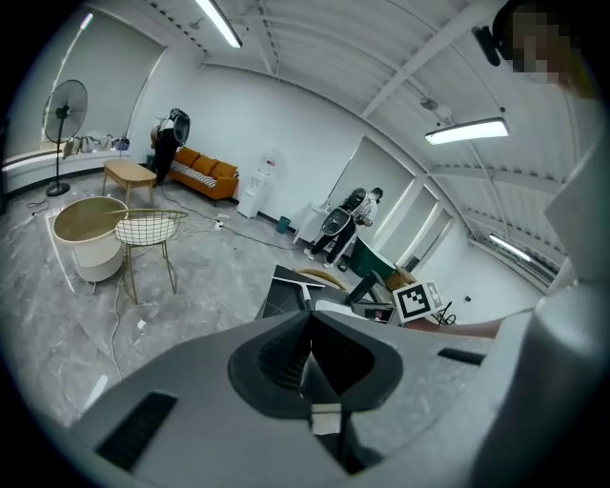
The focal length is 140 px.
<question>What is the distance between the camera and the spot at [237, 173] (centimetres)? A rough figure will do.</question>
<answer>about 250 cm</answer>
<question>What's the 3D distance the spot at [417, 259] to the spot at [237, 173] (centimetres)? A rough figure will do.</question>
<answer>about 499 cm</answer>
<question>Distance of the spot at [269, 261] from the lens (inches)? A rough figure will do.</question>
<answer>about 71 in</answer>
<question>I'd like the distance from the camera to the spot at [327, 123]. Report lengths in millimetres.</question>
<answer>about 2178 mm</answer>
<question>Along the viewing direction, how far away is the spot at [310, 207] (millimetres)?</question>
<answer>about 2591 mm</answer>
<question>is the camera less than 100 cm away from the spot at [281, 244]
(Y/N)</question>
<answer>N</answer>
